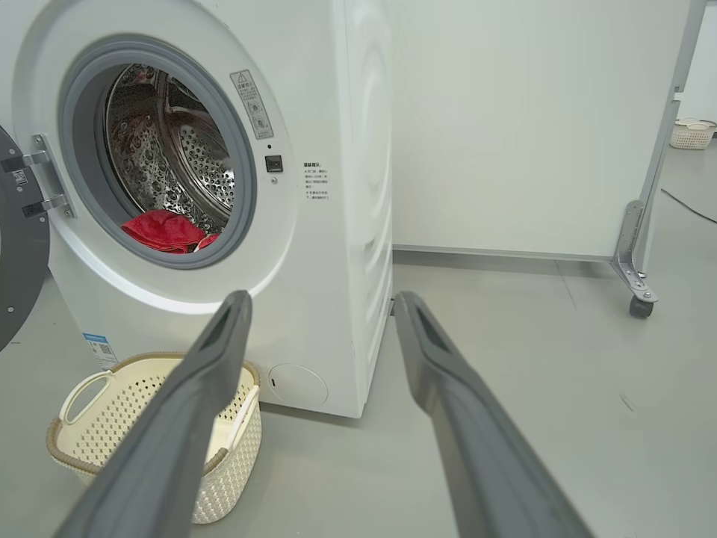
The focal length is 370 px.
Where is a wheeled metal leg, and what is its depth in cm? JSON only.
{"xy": [641, 303], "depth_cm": 79.8}
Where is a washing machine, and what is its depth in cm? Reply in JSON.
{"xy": [104, 90], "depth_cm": 53.7}
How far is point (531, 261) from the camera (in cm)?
111.2
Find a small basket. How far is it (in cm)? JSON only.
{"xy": [84, 436], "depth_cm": 56.8}
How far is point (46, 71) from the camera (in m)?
0.49
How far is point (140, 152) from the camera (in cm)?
64.2
